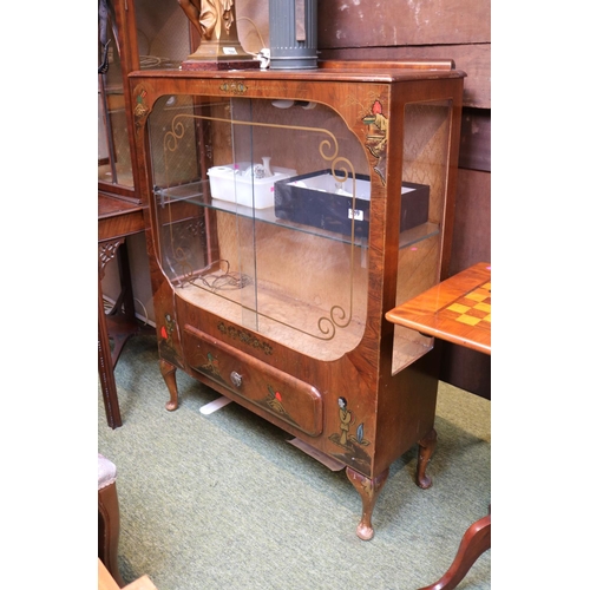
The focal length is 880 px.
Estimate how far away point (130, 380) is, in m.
3.196
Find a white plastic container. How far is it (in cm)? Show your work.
Location: (246, 184)
Endpoints: (210, 183), (295, 175)
Span in pixels = sqrt((295 - 210)^2 + (183 - 175)^2) = 85 px
Real span: about 24.9 cm
Distance = focal length * real span / span in pixels = 880 * 24.9 / 85 = 257.8 cm
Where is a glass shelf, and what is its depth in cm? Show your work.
Location: (268, 214)
Endpoints: (155, 192), (438, 233)
Span in pixels = sqrt((438 - 155)^2 + (233 - 192)^2) = 286 px
Real span: about 88.5 cm
Distance = focal length * real span / span in pixels = 880 * 88.5 / 286 = 272.3 cm
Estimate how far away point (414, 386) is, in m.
2.375
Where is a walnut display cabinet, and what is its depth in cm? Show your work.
Location: (303, 246)
Endpoints: (268, 72), (364, 536)
Span in pixels = sqrt((364 - 268)^2 + (536 - 72)^2) = 474 px
Real span: about 128.8 cm
Distance = focal length * real span / span in pixels = 880 * 128.8 / 474 = 239.1 cm
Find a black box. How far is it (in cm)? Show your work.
Location: (339, 207)
Endpoints: (275, 198), (427, 208)
Span in pixels = sqrt((427 - 275)^2 + (208 - 198)^2) = 152 px
Real span: about 40.2 cm
Distance = focal length * real span / span in pixels = 880 * 40.2 / 152 = 232.7 cm
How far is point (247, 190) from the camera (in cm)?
255.3
